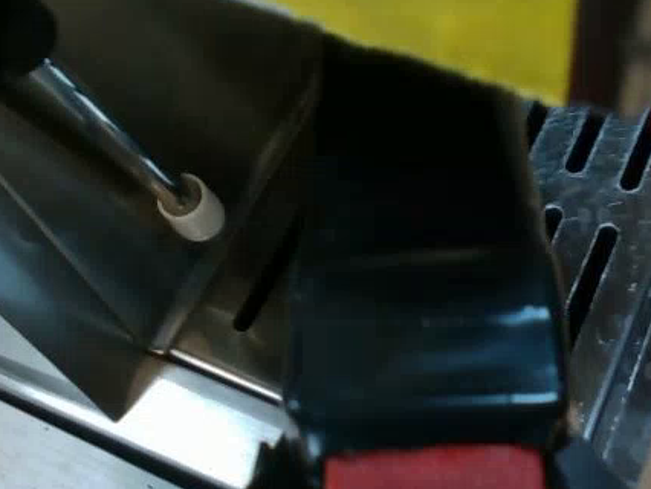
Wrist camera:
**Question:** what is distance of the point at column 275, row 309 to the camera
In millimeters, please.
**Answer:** 245mm.

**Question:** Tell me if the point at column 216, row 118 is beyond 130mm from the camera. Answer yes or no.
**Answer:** Yes.

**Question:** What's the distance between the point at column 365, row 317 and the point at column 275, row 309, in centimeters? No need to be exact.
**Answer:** 17cm.

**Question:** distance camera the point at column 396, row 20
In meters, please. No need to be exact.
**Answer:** 0.06m.

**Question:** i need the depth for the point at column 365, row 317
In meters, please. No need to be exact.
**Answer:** 0.08m.

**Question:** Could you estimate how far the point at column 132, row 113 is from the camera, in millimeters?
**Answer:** 198mm.

